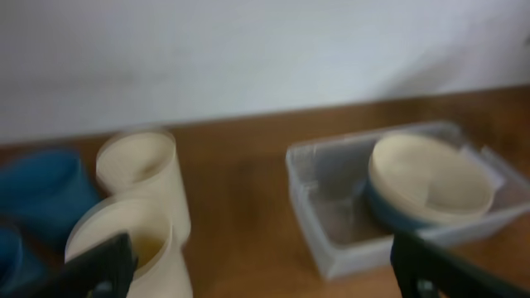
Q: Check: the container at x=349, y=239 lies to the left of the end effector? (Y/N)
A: N
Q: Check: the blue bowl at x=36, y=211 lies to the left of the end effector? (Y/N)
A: Y
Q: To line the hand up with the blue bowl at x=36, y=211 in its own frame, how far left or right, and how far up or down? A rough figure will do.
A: left by 23 cm / down by 10 cm
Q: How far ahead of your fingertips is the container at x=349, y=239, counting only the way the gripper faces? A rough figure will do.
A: 25 cm
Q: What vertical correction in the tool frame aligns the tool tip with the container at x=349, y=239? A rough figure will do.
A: down by 24 cm
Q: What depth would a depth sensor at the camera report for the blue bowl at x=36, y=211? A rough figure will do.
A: 27 cm
